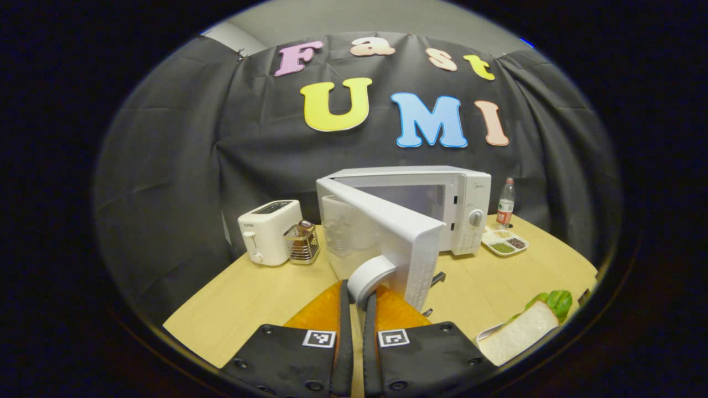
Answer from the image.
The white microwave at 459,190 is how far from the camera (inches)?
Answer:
15.3 in from the camera.
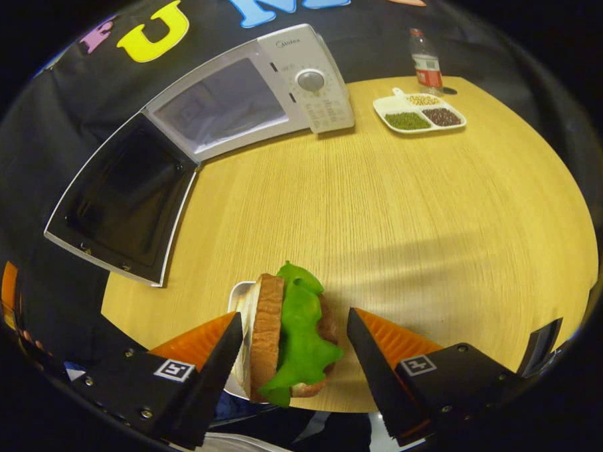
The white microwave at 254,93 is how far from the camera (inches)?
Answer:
12.8 in from the camera.
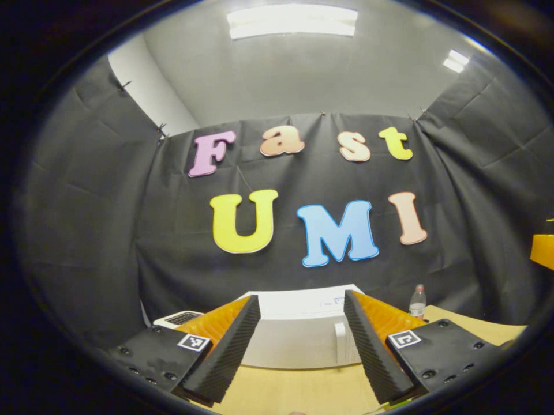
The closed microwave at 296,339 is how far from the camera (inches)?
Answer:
13.8 in from the camera.
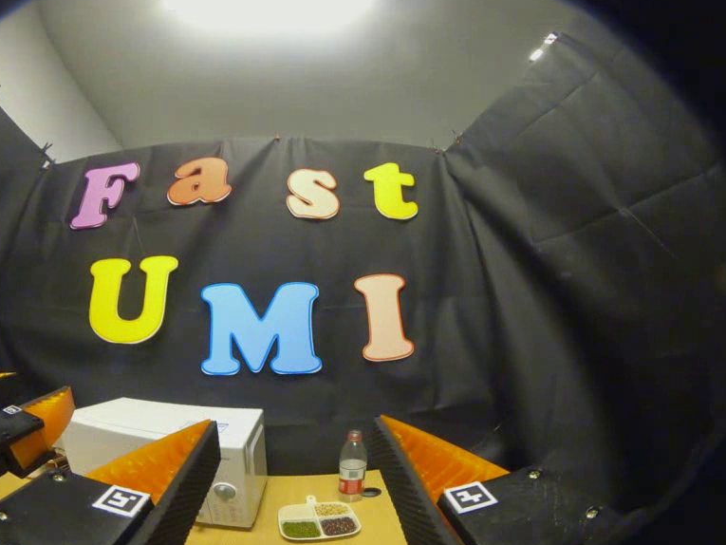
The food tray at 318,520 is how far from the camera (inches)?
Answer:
15.6 in from the camera.
